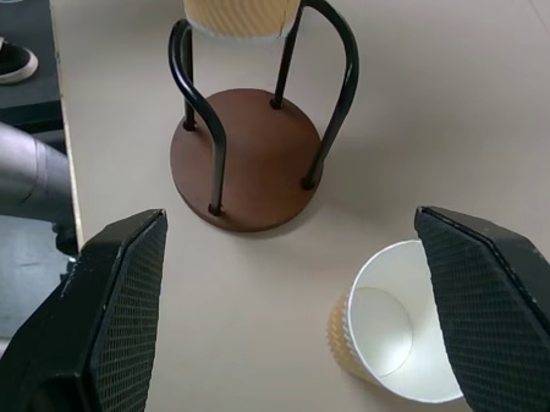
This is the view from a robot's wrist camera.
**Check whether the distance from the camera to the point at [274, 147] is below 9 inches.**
No.

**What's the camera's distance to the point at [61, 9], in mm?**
The camera is 352 millimetres from the point at [61, 9].

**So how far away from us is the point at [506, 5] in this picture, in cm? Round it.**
About 42 centimetres from the camera.

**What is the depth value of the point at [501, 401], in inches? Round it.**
Roughly 3 inches.

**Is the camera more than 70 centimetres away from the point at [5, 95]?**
Yes.

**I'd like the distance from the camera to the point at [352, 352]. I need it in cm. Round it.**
Estimated at 25 centimetres.

